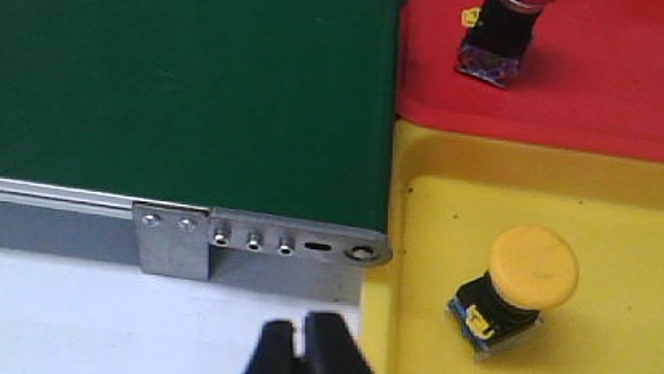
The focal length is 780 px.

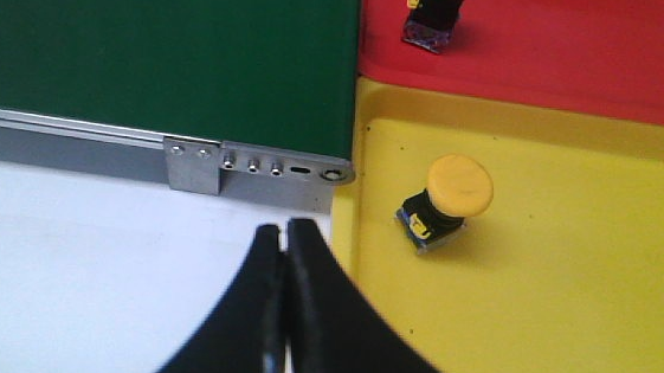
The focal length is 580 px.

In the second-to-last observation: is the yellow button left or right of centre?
right
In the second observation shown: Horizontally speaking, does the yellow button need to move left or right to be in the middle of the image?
left
